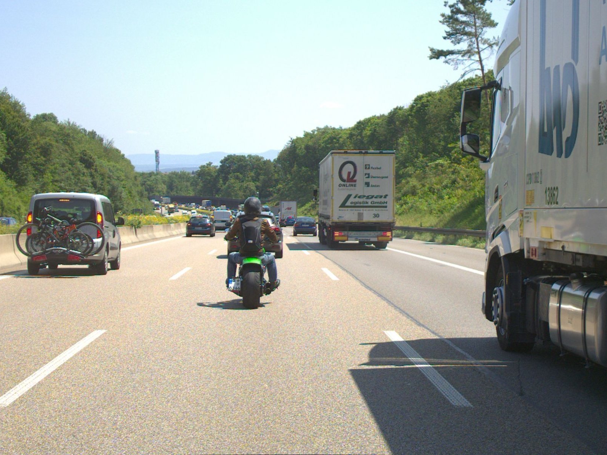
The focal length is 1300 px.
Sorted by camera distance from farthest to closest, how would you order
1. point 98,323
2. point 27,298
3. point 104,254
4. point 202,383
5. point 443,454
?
point 104,254, point 27,298, point 98,323, point 202,383, point 443,454

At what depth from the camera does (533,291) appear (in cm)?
1232

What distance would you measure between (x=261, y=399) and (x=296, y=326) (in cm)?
610

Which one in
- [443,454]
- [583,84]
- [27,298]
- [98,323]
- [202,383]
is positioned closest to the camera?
[443,454]

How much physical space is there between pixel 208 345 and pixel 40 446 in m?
5.85

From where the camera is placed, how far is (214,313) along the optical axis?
18.2 m

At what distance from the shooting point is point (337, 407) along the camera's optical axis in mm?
9847

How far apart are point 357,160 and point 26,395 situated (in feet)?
136

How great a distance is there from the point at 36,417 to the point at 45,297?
39.3ft

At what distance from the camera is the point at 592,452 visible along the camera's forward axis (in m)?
8.16

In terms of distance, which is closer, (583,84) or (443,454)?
(443,454)

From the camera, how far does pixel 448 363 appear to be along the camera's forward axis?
1265 cm

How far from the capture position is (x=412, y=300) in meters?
21.3

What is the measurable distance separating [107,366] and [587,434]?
514 centimetres

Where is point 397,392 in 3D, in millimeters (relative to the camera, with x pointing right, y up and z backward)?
(766, -1342, -10649)

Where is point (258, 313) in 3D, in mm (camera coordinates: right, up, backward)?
(-628, -1199, -18265)

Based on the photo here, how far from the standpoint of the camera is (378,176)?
51.5 meters

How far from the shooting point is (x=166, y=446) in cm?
821

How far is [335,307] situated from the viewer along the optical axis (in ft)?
64.4

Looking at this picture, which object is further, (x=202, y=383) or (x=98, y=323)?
(x=98, y=323)

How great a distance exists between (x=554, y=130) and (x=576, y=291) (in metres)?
1.41

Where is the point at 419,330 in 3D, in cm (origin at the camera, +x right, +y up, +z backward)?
(142, -126, -1600)

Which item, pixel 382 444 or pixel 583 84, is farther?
pixel 583 84
